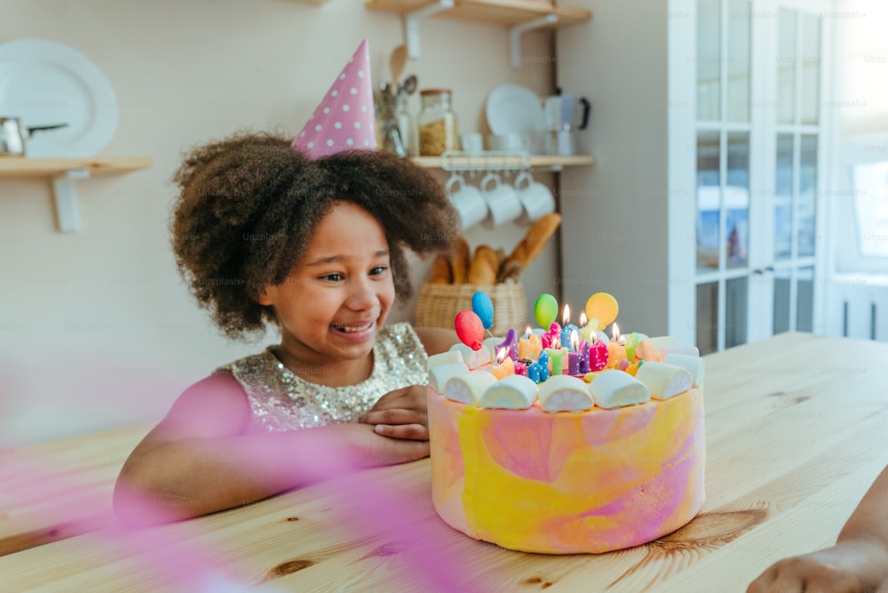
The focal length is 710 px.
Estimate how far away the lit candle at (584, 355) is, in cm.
62.5
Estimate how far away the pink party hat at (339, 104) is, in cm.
95.4
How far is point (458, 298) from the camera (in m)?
1.761
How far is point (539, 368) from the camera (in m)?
0.625
